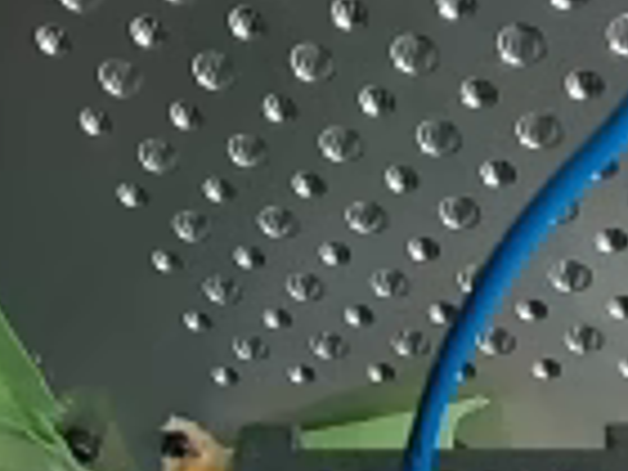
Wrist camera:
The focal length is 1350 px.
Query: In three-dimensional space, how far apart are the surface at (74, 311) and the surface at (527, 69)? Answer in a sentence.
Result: The vector from the surface at (74, 311) to the surface at (527, 69) has a length of 0.135 meters.
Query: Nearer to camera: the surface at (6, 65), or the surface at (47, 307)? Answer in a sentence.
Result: Out of the surface at (6, 65) and the surface at (47, 307), closest to the camera is the surface at (6, 65).
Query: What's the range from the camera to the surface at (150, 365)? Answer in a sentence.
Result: The range from the camera to the surface at (150, 365) is 0.338 meters.
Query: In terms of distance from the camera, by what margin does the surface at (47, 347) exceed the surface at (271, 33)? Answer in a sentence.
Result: The range offset of the surface at (47, 347) beyond the surface at (271, 33) is 0.086 meters.
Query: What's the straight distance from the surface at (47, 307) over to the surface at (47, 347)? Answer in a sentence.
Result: In the real scene, the surface at (47, 307) and the surface at (47, 347) are separated by 0.016 meters, point to point.
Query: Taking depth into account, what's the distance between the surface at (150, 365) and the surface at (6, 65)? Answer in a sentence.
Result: The surface at (150, 365) and the surface at (6, 65) sit about 0.092 meters from each other.
